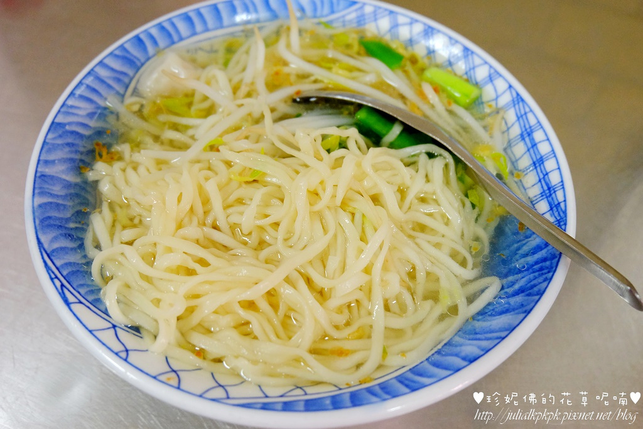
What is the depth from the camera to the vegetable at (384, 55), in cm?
28.5
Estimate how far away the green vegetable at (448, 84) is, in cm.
26.9
